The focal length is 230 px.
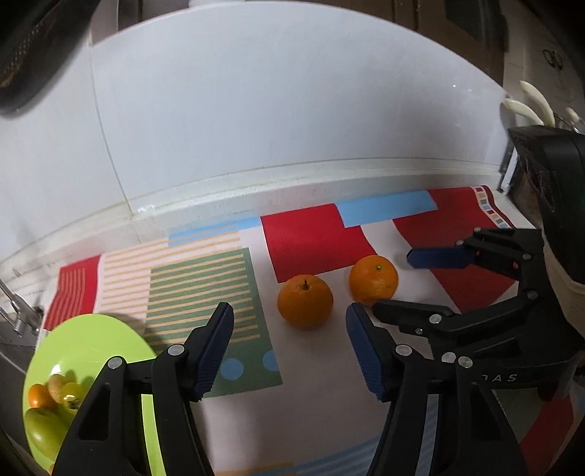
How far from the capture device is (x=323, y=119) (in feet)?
0.686

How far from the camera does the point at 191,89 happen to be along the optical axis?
15.2cm

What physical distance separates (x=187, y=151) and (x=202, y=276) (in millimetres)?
125

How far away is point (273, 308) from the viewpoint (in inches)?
6.98

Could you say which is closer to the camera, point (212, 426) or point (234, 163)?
point (212, 426)

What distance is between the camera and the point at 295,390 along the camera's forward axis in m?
0.130

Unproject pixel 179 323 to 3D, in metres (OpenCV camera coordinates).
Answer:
(-0.092, 0.062, 0.165)

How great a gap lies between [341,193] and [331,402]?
0.717ft

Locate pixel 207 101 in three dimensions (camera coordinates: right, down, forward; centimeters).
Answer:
(-7.6, -13.6, 16.5)

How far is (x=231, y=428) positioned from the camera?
4.23 inches

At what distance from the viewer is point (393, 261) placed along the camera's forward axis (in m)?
0.212

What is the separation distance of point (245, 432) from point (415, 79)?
38.5 centimetres

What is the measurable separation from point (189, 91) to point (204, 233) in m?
0.148

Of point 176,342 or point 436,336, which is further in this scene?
point 176,342

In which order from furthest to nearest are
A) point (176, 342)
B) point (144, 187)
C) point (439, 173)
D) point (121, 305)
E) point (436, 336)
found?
point (439, 173) → point (144, 187) → point (121, 305) → point (176, 342) → point (436, 336)

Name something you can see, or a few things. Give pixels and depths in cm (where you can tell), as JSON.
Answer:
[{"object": "stemmed orange", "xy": [305, 301], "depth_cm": 14.7}, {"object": "green plate", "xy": [91, 330]}]

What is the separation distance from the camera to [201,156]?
0.661 ft

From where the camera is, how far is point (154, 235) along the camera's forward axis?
0.730 ft
